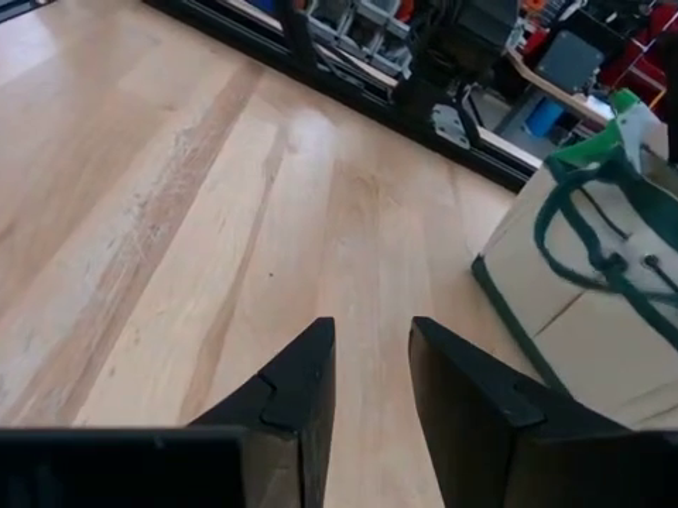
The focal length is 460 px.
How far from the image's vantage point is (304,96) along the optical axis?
0.494 m

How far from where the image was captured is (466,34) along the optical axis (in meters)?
0.469

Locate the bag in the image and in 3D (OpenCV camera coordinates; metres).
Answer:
(619, 282), at (0.174, 0.018, 0.287)

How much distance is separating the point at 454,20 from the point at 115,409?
45.6cm

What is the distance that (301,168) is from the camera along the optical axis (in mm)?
388

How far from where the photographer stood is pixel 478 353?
0.279 ft

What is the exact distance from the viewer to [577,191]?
31.1 centimetres

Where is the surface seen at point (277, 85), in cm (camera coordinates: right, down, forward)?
(-6.5, -17.8, 48.1)

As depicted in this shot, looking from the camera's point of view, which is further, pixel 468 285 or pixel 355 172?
pixel 355 172

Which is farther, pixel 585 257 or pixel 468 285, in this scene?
pixel 468 285

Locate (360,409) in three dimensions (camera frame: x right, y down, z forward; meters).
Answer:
(0.012, 0.085, 0.247)

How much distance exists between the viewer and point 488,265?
0.385 meters

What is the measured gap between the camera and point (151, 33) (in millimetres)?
431

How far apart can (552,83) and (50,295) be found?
6.765 feet

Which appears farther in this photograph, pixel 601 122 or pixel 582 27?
pixel 601 122

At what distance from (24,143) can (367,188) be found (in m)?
0.264

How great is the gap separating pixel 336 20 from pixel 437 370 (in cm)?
209.8

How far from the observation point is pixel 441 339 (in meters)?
0.091
